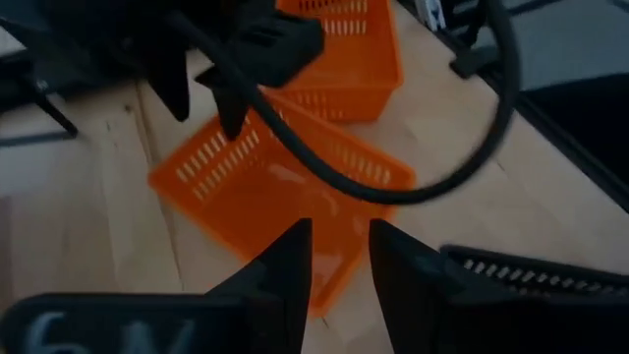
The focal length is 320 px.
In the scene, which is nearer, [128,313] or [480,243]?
[128,313]

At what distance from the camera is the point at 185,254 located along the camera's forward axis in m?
0.250

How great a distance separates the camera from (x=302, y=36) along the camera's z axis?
16.9 cm

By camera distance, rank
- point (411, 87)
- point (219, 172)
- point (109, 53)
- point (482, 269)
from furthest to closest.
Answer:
point (411, 87) > point (219, 172) > point (482, 269) > point (109, 53)

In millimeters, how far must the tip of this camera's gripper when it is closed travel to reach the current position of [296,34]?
111

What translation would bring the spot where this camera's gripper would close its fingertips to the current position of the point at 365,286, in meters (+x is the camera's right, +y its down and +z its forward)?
(0.025, 0.058, 0.121)

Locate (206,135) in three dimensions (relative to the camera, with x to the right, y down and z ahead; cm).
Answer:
(-8.4, -3.5, 24.4)

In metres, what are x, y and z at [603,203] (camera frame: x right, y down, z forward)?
(0.231, 0.018, 0.253)

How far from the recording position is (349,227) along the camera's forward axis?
25.4 cm

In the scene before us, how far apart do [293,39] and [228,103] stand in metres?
0.073

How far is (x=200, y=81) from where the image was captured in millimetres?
190

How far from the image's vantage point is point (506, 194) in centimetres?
26.2

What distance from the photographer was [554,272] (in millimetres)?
180

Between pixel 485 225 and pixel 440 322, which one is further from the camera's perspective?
pixel 485 225

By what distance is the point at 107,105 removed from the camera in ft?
1.106

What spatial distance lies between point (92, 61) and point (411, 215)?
0.742ft

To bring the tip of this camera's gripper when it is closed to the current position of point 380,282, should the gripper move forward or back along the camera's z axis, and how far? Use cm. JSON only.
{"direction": "back", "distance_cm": 1.8}

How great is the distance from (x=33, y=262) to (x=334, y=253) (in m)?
0.241

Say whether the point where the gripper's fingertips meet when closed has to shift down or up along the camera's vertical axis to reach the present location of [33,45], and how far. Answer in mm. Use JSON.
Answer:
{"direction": "up", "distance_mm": 80}

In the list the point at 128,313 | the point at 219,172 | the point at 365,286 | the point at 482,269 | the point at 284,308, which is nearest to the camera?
the point at 128,313

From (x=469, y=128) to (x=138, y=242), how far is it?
1.012ft

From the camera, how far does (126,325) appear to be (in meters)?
0.033

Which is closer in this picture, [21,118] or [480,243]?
[480,243]

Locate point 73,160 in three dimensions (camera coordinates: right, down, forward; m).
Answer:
(-0.234, -0.019, 0.303)

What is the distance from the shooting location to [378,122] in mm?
307

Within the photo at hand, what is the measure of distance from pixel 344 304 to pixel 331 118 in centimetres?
16.6

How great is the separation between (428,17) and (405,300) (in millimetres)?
387
